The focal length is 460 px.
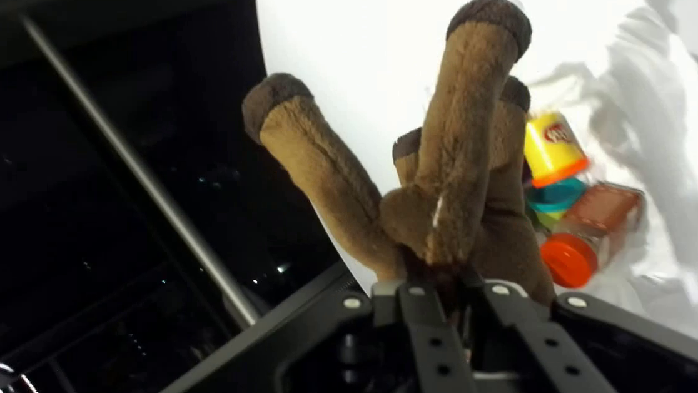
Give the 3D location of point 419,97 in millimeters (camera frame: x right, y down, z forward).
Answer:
(85, -119, 556)

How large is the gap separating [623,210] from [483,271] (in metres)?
0.302

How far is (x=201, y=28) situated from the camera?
5.233ft

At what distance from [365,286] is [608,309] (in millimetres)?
829

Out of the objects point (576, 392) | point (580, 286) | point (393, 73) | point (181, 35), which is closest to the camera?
point (576, 392)

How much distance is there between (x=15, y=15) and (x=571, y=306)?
1471 mm

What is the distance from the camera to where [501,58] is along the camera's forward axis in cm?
15.5

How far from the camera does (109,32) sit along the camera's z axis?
140.9cm

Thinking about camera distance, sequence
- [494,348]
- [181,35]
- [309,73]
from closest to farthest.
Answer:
1. [494,348]
2. [309,73]
3. [181,35]

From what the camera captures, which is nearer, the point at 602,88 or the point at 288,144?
the point at 288,144

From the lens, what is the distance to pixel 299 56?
69.3 cm

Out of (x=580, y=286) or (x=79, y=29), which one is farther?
(x=79, y=29)

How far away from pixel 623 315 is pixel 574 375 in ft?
0.126

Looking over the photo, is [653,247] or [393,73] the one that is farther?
[393,73]

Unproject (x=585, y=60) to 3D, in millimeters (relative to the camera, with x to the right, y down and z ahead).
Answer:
(196, -113, 384)

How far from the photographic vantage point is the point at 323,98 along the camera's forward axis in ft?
2.295

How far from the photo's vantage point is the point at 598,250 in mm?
390

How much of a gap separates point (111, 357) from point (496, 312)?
2890 millimetres

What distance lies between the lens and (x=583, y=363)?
0.090 m

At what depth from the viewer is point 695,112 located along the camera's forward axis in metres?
0.345

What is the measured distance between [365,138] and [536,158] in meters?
0.300

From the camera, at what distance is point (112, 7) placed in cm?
132.8

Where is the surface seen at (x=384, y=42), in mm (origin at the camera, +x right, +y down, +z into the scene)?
(42, -183, 552)
